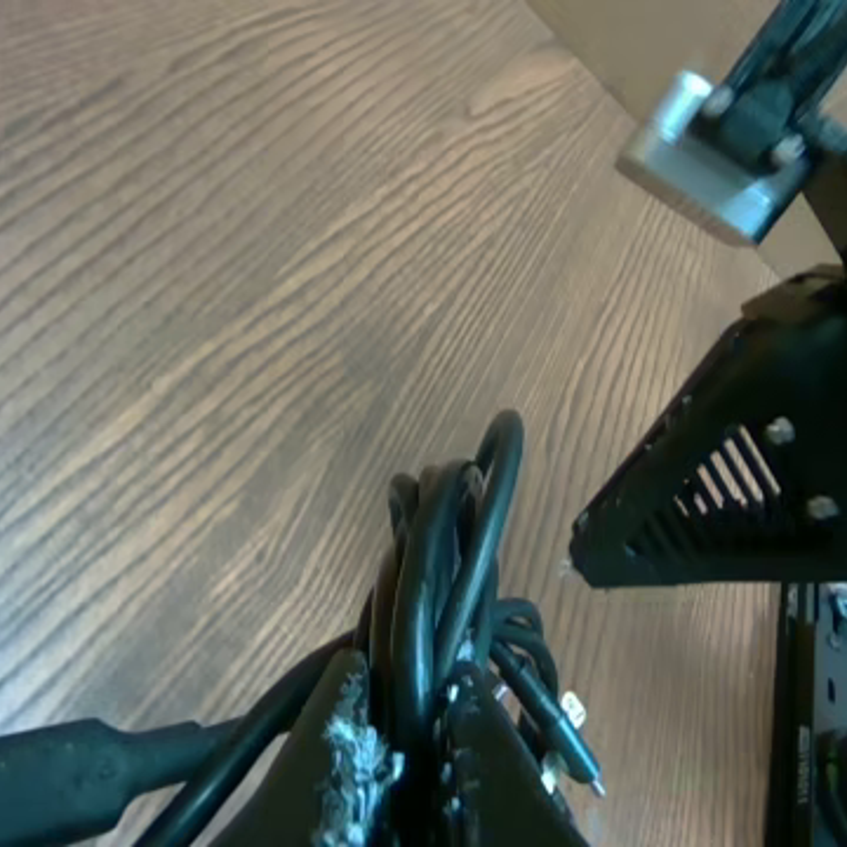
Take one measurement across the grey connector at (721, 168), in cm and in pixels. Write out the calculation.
True size ≈ 3.7 cm
Endpoints: (655, 118), (781, 213)
Size in pixels = √((781 − 655)² + (213 − 118)²) = 158 px
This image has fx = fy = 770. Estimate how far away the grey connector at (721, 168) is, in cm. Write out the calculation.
Distance from the camera = focal length × true size / size in pixels = 770 × 3.7 / 158 = 18.0 cm
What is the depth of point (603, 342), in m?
0.521
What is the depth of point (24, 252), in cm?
29.2
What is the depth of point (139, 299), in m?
0.314
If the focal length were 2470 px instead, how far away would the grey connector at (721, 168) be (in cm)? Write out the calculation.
Distance from the camera = focal length × true size / size in pixels = 2470 × 3.7 / 158 = 57.8 cm
